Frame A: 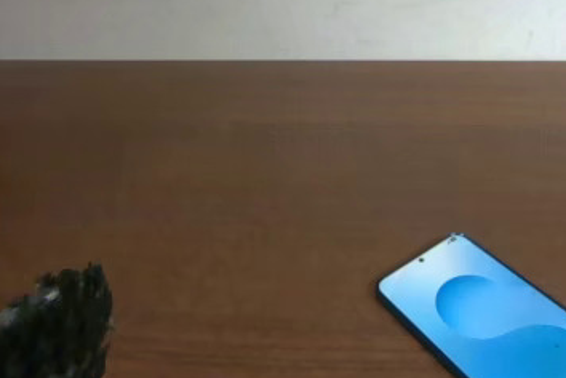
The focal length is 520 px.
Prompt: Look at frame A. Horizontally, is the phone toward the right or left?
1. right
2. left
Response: 1. right

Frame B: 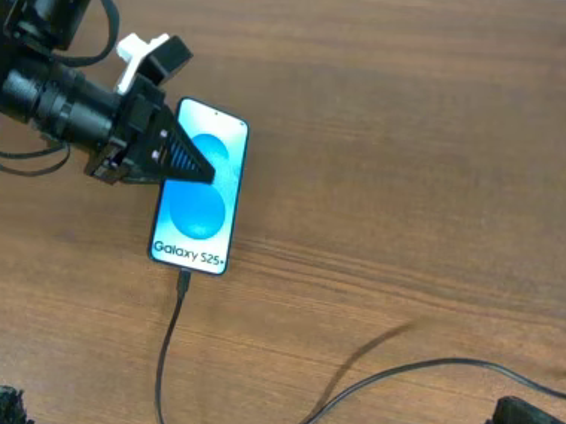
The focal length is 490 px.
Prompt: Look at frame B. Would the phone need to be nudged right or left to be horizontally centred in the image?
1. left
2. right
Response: 2. right

